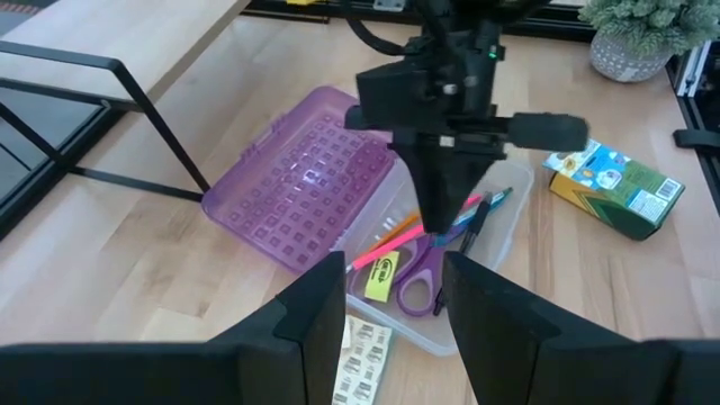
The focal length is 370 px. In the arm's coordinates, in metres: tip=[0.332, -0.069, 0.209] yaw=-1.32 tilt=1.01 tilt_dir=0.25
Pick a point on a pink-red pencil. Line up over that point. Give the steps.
Pink-red pencil: pixel (386, 248)
Where the gripper would land: (377, 401)
Error right in the picture ≈ 0.009 m
Error up in the picture ≈ 0.121 m
Picture right, in the arm's axes = (cos(yaw), sin(yaw)) = (cos(-1.32), sin(-1.32)) = (0.248, -0.969)
Picture up, in the arm's axes = (-sin(yaw), cos(yaw)) = (0.969, 0.248)
Move = error right × picture right + error up × picture up = 0.009 × (0.248, -0.969) + 0.121 × (0.969, 0.248) = (0.119, 0.021) m
Goal = tip + move = (0.332, -0.069) + (0.119, 0.021) = (0.451, -0.048) m
Length of the move = √(0.119² + 0.021²) = 0.121 m
Lined up already (within 0.02 m)? 0.121 ≥ 0.02, so no
